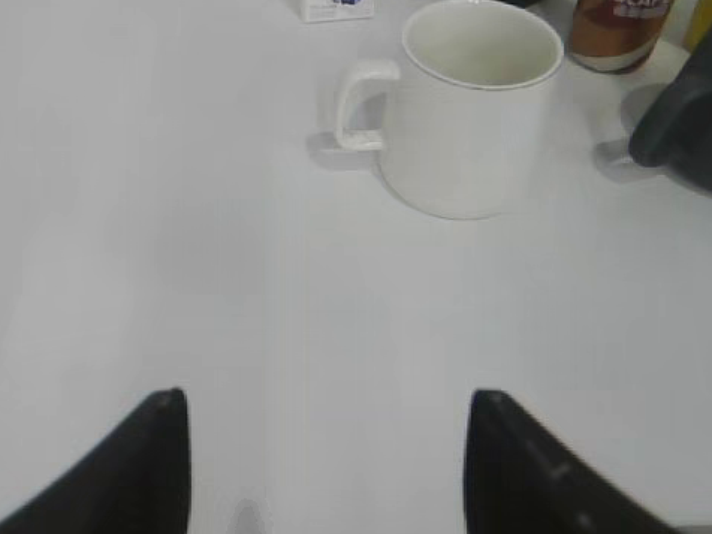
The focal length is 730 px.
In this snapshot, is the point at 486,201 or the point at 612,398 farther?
the point at 486,201

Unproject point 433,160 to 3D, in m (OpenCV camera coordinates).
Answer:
(0.040, -0.056, 0.386)

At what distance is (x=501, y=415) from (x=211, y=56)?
1.442ft

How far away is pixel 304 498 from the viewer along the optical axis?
302mm

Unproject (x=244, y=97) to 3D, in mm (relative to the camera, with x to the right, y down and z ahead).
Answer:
(-72, -109, 469)

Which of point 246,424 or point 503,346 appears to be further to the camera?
point 503,346

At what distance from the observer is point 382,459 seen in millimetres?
315

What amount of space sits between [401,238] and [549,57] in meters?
0.119

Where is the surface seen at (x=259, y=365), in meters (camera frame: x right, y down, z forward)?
(-0.045, 0.046, 0.340)

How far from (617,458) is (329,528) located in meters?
0.125

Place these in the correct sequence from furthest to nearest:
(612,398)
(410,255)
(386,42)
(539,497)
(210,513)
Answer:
(386,42), (410,255), (612,398), (210,513), (539,497)

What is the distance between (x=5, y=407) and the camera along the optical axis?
0.318 m

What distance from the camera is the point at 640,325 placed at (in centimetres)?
37.0

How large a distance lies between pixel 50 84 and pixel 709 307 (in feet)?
1.337

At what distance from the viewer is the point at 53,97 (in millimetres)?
458

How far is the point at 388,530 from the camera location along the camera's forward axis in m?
0.296

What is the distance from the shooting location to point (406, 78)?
0.374m

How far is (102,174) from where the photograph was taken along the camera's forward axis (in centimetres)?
41.6

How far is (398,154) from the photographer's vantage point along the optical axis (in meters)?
0.403

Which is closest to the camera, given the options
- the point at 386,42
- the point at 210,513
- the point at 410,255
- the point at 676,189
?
the point at 210,513

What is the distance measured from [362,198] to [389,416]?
0.449ft

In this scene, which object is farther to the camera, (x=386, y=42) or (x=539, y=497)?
(x=386, y=42)
